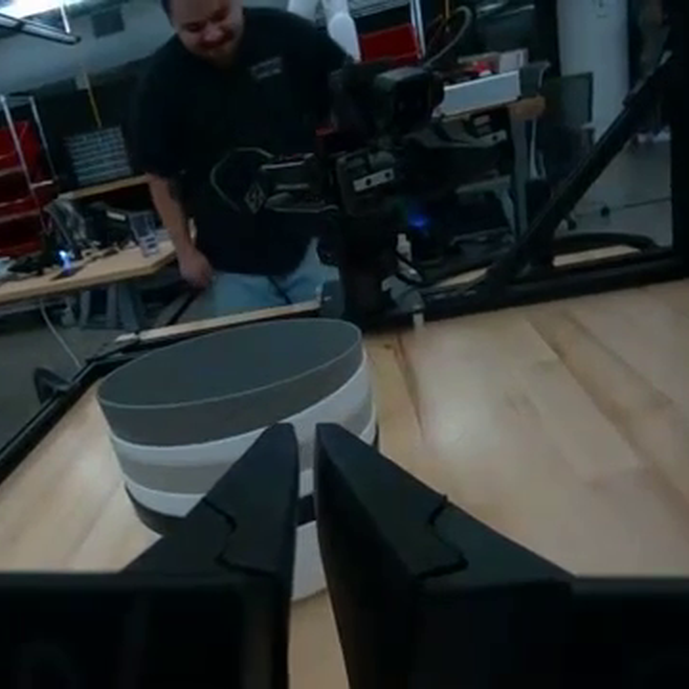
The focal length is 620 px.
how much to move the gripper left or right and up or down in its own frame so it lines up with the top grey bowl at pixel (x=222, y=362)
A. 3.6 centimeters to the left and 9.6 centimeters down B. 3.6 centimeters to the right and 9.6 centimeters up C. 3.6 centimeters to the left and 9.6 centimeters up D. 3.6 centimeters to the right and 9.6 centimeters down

A. 3.6 centimeters to the left and 9.6 centimeters down

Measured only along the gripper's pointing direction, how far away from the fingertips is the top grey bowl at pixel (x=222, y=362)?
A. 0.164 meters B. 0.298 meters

B. 0.298 meters

